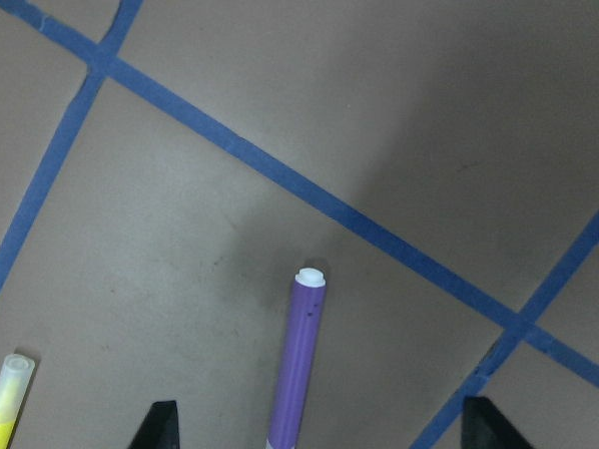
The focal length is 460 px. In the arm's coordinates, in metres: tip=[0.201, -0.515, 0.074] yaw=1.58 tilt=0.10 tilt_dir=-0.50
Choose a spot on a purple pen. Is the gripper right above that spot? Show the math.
Purple pen: pixel (309, 290)
Spot straight below the gripper: (313, 331)
Gap right in the picture ≈ -0.002 m
Gap up in the picture ≈ 0.021 m
Picture right, in the arm's axes = (cos(yaw), sin(yaw)) = (cos(1.58), sin(1.58)) = (-0.009, 1.000)
Picture up, in the arm's axes = (-sin(yaw), cos(yaw)) = (-1.000, -0.009)
Move = gap right · picture right + gap up · picture up = -0.002 · (-0.009, 1.000) + 0.021 · (-1.000, -0.009) = (-0.021, -0.002) m
Goal = tip + move = (0.201, -0.515) + (-0.021, -0.002) = (0.180, -0.517) m
Distance to move = √((-0.021)² + (-0.002)²) = 0.021 m
Lined up (within 0.02 m)? 0.021 ≥ 0.02, so no
